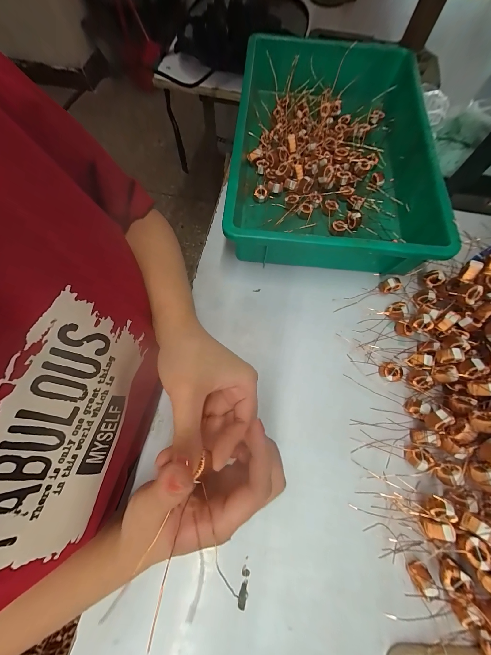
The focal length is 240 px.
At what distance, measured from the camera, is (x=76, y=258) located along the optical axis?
0.161 meters

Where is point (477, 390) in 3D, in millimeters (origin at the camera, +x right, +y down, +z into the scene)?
(245, 66, 249)

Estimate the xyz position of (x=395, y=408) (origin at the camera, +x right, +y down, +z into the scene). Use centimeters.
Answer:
(18.5, 10.0, 29.2)

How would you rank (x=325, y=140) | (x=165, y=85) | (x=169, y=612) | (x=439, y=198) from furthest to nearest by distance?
(x=165, y=85) → (x=325, y=140) → (x=439, y=198) → (x=169, y=612)

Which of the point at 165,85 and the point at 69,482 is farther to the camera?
the point at 165,85

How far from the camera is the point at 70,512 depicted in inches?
6.69

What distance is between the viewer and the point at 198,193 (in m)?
1.539

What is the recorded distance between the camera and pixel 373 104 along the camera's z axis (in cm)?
42.8

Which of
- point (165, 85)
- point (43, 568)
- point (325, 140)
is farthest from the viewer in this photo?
point (165, 85)

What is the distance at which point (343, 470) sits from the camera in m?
0.276

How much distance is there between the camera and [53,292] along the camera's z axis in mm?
151

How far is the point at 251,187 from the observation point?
38.8 cm

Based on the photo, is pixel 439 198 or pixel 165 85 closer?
pixel 439 198

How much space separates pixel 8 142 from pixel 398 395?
0.417m

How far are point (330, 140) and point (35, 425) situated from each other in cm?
50.7

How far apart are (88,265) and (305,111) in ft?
1.553

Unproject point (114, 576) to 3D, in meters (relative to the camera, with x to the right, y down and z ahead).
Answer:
(-0.096, 0.183, 0.174)

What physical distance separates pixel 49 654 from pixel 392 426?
100.4 cm

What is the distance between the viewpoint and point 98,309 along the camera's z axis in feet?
0.564

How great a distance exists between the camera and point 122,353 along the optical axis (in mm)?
190

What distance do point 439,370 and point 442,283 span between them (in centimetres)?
12.8

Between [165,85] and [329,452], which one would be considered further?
[165,85]

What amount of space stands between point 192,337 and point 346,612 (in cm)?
30.7
